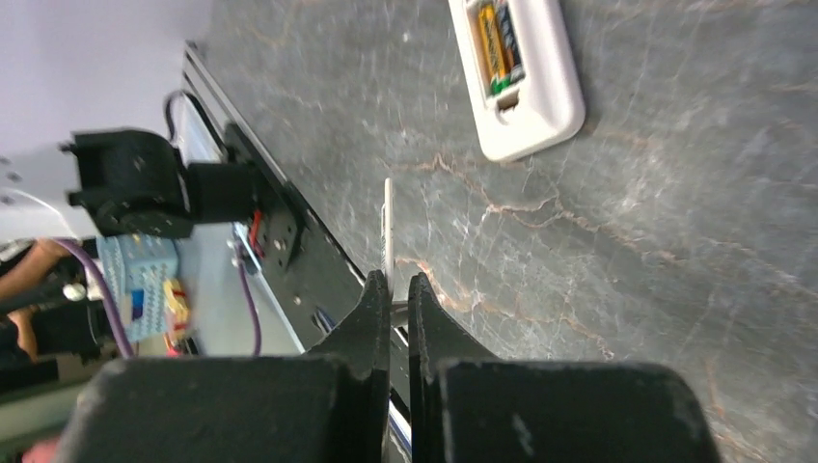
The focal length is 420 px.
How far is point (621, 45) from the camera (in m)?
0.164
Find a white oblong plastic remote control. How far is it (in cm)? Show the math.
Location: (522, 81)
Opposite edges: (467, 83), (573, 59)
Size in the image = √((573 − 467)² + (83 − 59)²) = 109 px
Real size ≈ 5.0 cm
Distance = focal length × real size ÷ size in the image = 420 × 5.0 ÷ 109 = 19.3 cm
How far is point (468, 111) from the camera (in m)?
0.225
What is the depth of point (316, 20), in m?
0.331
